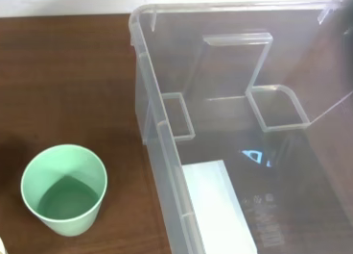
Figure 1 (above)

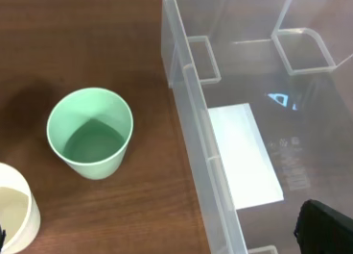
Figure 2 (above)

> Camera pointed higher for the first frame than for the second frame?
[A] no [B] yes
[B] yes
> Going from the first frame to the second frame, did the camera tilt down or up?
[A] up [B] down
[B] down
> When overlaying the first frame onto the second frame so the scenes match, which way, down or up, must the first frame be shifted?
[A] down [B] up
[B] up
